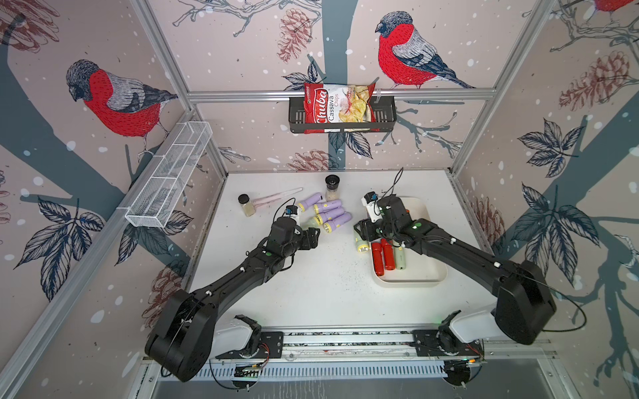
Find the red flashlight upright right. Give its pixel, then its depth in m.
(376, 248), 0.918 m
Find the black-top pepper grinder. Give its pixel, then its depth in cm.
(332, 181), 103.8 cm
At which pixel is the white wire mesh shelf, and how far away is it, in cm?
(152, 207), 70.7 cm
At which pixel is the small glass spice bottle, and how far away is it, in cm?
(244, 199), 100.0 cm
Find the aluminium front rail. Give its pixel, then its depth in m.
(383, 346), 0.757 m
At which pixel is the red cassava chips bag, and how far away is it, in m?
(323, 103), 0.886 m
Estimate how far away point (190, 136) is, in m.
0.94
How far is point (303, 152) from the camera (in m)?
1.20
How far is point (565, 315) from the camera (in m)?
0.69
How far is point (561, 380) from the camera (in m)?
0.70
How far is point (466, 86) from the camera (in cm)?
95.0
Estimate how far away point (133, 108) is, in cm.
72.1
